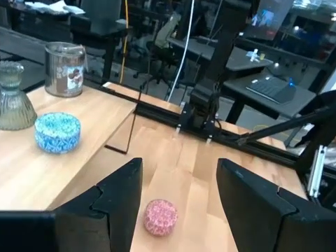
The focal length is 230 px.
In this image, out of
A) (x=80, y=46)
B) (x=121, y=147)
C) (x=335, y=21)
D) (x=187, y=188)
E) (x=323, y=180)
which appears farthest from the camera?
(x=335, y=21)

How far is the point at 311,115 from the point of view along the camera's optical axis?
2.182 feet

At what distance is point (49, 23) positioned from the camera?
1915mm

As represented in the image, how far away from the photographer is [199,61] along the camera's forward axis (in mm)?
1201

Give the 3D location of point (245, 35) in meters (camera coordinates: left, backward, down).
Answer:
(-0.401, -1.197, -0.467)

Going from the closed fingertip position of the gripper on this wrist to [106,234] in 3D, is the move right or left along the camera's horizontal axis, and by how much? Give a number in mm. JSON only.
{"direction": "left", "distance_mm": 21}

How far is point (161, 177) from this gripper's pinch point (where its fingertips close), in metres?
0.458

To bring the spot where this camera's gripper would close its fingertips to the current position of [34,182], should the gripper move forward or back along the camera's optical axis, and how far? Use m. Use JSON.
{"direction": "forward", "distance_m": 0.163}

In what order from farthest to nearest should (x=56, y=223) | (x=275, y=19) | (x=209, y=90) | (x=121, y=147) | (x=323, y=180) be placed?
(x=275, y=19) > (x=323, y=180) > (x=209, y=90) > (x=121, y=147) > (x=56, y=223)

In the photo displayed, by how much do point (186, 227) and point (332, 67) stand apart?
3827 millimetres

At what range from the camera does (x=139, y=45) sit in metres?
3.550

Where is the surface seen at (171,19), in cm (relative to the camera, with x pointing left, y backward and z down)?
(-4.0, -314.8, -147.7)

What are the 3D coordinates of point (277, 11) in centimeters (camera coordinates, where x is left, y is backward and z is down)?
(-63.7, -134.6, -66.7)

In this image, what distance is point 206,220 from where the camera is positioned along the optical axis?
48.3cm

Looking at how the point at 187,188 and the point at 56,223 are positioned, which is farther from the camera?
the point at 187,188

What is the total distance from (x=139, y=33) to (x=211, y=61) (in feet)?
10.340

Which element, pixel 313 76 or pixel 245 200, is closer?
pixel 245 200

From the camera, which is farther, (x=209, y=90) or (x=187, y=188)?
(x=209, y=90)

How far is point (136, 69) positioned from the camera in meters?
3.665

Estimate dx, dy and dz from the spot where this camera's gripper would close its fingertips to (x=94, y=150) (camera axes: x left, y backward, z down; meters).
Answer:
(0.121, -0.241, 0.019)

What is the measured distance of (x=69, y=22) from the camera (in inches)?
77.51

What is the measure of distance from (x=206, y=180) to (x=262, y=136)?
26.4 cm

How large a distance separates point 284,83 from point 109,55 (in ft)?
5.141

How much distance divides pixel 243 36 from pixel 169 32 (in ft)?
6.928

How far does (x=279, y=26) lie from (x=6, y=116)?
1636 millimetres

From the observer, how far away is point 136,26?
346.4cm

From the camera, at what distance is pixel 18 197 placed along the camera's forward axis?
0.820 ft
